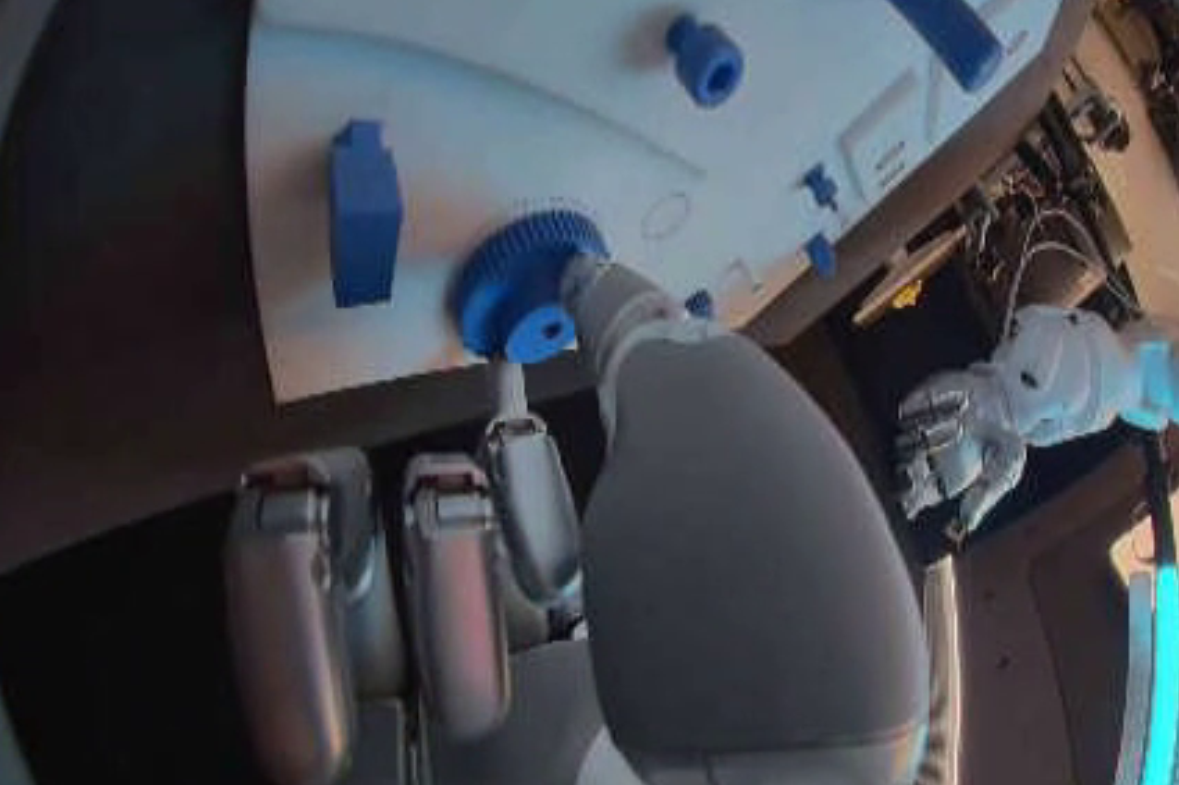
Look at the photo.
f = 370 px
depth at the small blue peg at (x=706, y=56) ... 5.9 cm
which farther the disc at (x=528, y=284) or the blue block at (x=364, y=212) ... The disc
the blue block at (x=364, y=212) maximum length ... 3.2 cm
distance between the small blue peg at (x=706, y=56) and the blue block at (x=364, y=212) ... 6.7 cm
